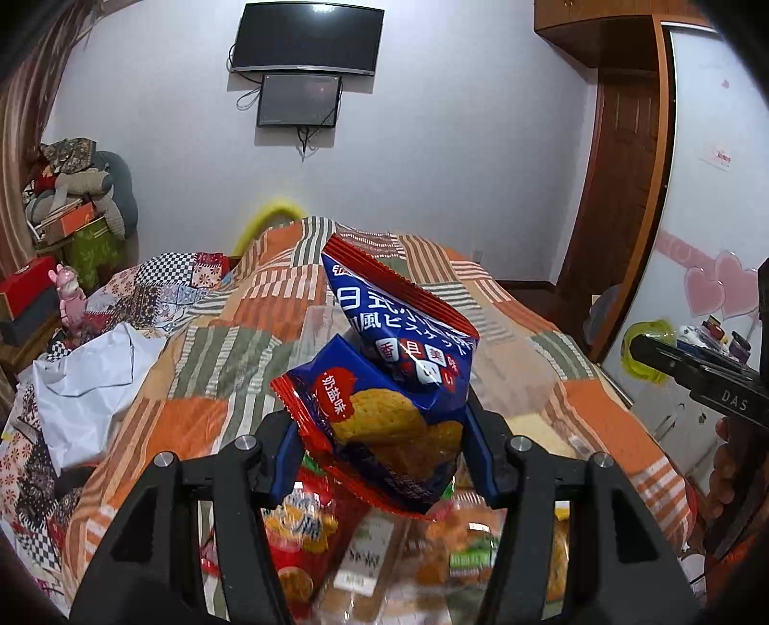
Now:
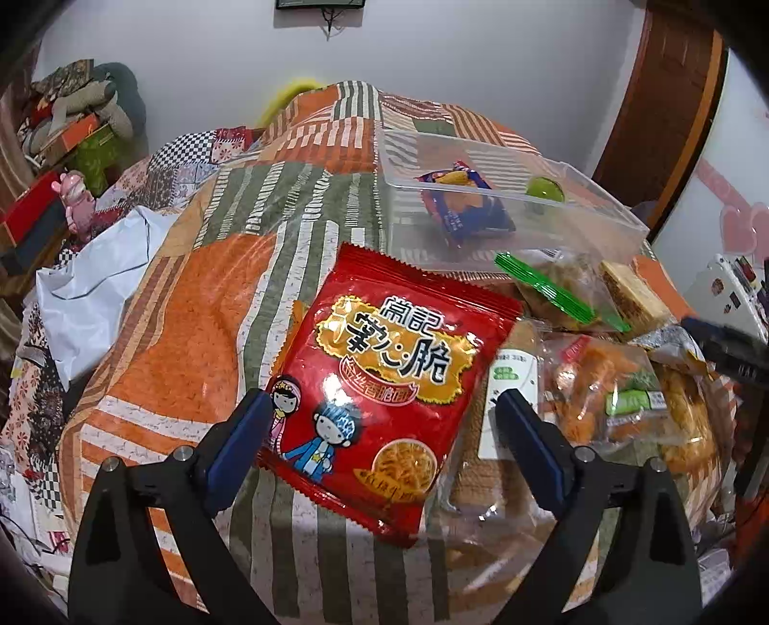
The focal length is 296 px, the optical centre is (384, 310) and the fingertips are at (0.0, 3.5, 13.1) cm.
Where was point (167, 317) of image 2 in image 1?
[148, 451]
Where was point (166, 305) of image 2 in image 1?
[147, 442]
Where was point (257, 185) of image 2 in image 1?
[216, 349]
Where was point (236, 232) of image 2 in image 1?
[198, 394]
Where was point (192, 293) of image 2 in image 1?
[167, 438]
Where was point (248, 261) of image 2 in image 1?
[207, 422]
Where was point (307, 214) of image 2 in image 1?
[252, 387]
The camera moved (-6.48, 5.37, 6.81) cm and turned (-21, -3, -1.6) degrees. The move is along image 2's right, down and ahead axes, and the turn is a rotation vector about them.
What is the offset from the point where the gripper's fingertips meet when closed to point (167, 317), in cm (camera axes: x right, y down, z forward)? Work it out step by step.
Match in image 1: (148, 451)
Lens distortion: too large to triangulate
Depth ≈ 20.7 cm
Right of the camera ≈ -19.0 cm
Down from the camera ≈ 0.5 cm
From the fingertips = (right, down, depth) - fingertips = (-19.0, 0.5, 20.7) - (0.0, 3.5, 13.1) = (-19.0, -3.0, 7.6) cm
Between the fingers? no
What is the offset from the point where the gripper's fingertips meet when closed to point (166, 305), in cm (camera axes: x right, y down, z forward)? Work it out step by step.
Match in image 1: (147, 442)
Lens distortion: too large to triangulate
Depth ≈ 21.4 cm
Right of the camera ≈ -19.7 cm
Down from the camera ≈ -0.5 cm
From the fingertips = (right, down, depth) - fingertips = (-19.7, -0.5, 21.4) - (0.0, 3.5, 13.1) = (-19.7, -4.0, 8.3) cm
Between the fingers? no
